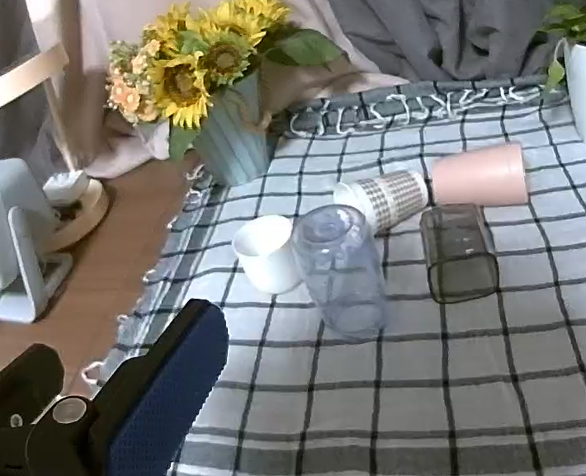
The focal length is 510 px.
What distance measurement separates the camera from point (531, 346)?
1.314ft

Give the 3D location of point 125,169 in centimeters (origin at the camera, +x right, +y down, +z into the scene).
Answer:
(-33.1, -12.0, 95.0)

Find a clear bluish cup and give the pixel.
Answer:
(342, 271)

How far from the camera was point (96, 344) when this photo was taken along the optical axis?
1.907 feet

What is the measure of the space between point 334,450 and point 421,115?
0.561m

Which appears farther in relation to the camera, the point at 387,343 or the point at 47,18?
the point at 47,18

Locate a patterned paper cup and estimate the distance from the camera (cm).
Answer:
(386, 198), 55.7 cm

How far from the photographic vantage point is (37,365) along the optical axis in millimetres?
154

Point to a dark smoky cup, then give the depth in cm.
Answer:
[460, 265], 50.5 cm

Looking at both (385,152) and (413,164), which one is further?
(385,152)

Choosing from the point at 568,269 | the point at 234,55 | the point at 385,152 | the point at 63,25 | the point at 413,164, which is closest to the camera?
the point at 568,269

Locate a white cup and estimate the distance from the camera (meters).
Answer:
[270, 265], 0.526 meters

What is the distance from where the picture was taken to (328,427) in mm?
410

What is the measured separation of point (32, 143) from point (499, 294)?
3.239 ft

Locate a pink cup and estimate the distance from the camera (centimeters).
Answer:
(480,173), 53.5 centimeters

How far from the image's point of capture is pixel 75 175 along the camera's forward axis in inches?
33.63

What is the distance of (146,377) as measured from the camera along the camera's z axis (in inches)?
3.67

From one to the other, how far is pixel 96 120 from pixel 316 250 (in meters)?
0.705

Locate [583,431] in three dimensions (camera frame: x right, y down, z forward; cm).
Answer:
(20.8, 15.8, 32.2)

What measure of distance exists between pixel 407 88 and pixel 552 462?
2.052 feet

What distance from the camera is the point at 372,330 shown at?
46.8 cm

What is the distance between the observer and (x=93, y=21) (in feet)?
2.551
